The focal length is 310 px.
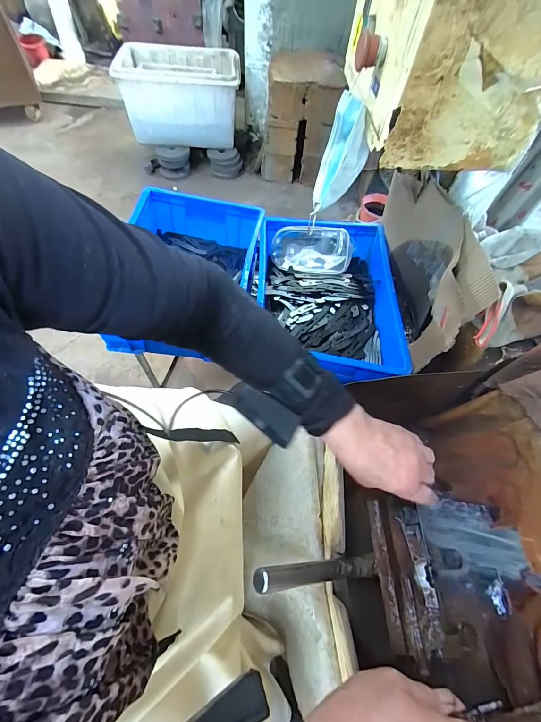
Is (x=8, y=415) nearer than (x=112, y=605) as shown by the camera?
Yes

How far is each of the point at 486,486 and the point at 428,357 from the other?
0.696 feet

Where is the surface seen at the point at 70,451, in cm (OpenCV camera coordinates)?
(-12.0, 5.4, 18.5)

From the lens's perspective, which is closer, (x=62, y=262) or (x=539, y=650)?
(x=62, y=262)

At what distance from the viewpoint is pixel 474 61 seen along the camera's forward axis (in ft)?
1.03

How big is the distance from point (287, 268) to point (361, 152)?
34.5cm

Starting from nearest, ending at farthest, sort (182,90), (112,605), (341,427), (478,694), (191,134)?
(112,605) → (341,427) → (478,694) → (182,90) → (191,134)

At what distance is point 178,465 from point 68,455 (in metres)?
0.27

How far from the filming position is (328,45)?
5.774ft

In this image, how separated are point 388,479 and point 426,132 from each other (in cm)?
41.4

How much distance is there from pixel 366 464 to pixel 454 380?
0.23m

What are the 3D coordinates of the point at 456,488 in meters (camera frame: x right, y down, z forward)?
(0.293, 0.201, 0.487)

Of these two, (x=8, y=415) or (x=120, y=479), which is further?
(x=120, y=479)

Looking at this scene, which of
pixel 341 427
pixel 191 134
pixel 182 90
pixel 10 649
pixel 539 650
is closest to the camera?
pixel 10 649

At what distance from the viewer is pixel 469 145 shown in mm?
390

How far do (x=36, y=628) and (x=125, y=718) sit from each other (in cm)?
28.6

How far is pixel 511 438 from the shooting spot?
0.40 meters

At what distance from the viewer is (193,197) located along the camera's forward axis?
0.76 metres

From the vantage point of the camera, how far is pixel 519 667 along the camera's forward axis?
15.02 inches

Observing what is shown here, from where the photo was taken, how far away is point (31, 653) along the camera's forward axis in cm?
14.5

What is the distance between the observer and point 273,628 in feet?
1.70

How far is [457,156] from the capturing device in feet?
1.32

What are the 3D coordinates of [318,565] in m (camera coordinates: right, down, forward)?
(0.051, 0.216, 0.327)
